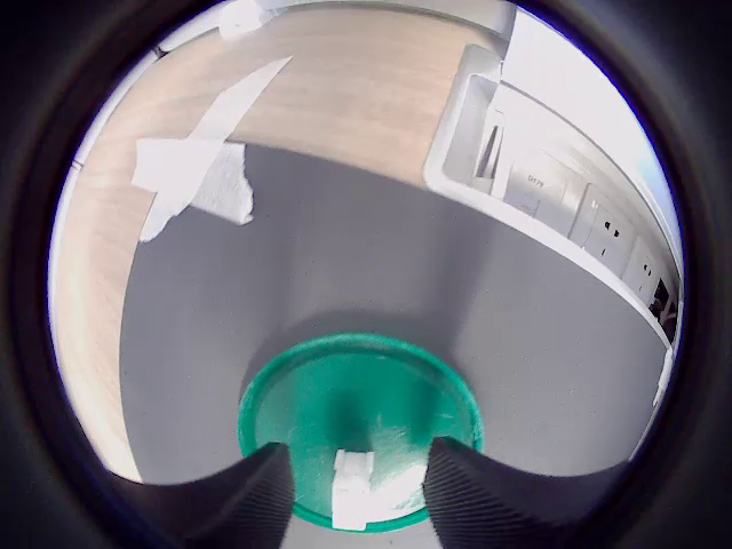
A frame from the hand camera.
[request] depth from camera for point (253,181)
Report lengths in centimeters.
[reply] 10.7
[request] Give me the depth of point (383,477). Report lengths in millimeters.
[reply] 93
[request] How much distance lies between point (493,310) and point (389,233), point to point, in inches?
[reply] 1.6
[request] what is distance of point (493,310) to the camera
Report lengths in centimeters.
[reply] 9.8
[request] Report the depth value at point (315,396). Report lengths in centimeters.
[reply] 9.6
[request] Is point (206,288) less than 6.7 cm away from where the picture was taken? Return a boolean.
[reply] False
